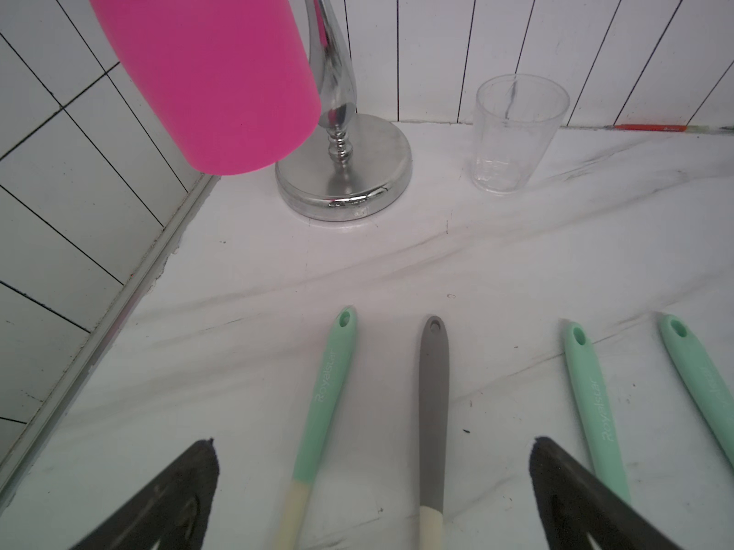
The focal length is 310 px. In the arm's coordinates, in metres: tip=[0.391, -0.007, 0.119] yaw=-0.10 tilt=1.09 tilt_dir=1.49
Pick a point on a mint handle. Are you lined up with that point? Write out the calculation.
Mint handle: pixel (341, 338)
Going straight down, the gripper lands at: (376, 481)
Gap right in the image: about -0.022 m
Gap up in the image: about 0.080 m
Image right, in the arm's axes = (cos(yaw), sin(yaw)) = (cos(-0.10), sin(-0.10)) = (0.995, -0.100)
Image up, in the arm's axes = (-sin(yaw), cos(yaw)) = (0.100, 0.995)
Move = gap right * image right + gap up * image up = -0.022 * (0.995, -0.100) + 0.080 * (0.100, 0.995) = (-0.014, 0.082) m
New position = tip + move = (0.391, -0.007) + (-0.014, 0.082) = (0.377, 0.075) m
Distance to move = sqrt((-0.014)^2 + 0.082^2) = 0.083 m
Lined up (within 0.02 m)? 0.083 >= 0.02, so no
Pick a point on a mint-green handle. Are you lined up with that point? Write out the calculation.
Mint-green handle: pixel (702, 379)
Going straight down, the gripper lands at: (376, 481)
Gap right in the image: about 0.204 m
Gap up in the image: about 0.048 m
Image right, in the arm's axes = (cos(yaw), sin(yaw)) = (cos(-0.10), sin(-0.10)) = (0.995, -0.100)
Image up, in the arm's axes = (-sin(yaw), cos(yaw)) = (0.100, 0.995)
Move = gap right * image right + gap up * image up = 0.204 * (0.995, -0.100) + 0.048 * (0.100, 0.995) = (0.208, 0.027) m
New position = tip + move = (0.391, -0.007) + (0.208, 0.027) = (0.599, 0.020) m
Distance to move = sqrt(0.208^2 + 0.027^2) = 0.210 m
Lined up (within 0.02 m)? 0.210 >= 0.02, so no
